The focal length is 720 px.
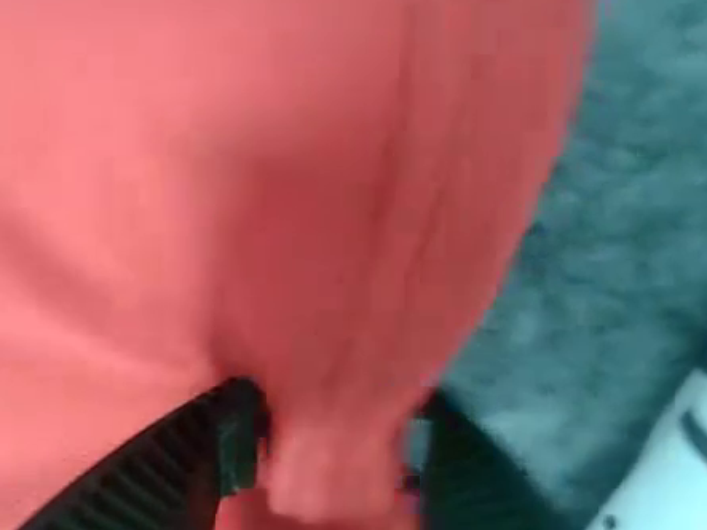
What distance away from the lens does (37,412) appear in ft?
0.44

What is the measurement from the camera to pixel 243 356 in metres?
0.13

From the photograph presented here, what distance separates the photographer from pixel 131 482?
0.10 m

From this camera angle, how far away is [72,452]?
0.14m

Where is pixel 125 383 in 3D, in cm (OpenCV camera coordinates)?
(-4.3, 2.2, 13.3)

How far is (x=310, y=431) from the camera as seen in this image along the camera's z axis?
4.87 inches

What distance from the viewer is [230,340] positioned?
0.13 m

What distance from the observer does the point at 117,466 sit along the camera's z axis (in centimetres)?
10.2

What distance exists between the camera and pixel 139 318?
0.13m

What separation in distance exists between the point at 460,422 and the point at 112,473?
0.175ft

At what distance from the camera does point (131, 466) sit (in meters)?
0.10

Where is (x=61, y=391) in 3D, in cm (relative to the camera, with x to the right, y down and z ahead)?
(-5.5, 2.4, 13.3)

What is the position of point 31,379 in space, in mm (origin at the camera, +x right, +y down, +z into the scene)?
(-60, 21, 131)
